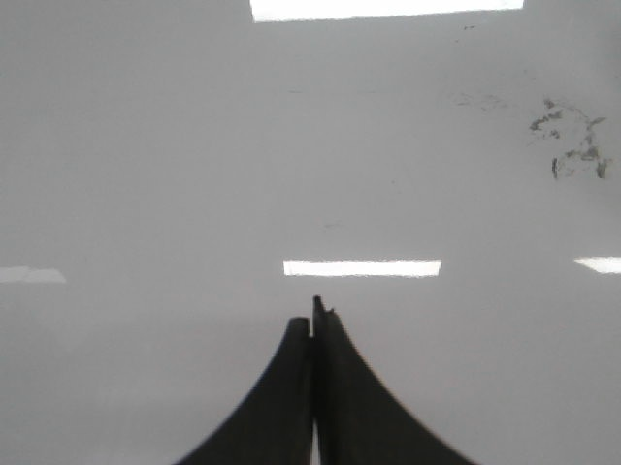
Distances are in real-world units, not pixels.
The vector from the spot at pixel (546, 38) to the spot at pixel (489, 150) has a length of 9.2 centimeters.
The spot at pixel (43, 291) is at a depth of 32.8 centimeters.
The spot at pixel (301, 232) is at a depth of 32.8 centimeters.
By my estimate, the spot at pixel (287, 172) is 33.5 centimeters from the camera.
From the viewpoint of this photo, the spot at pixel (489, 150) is 33.3 centimeters away.
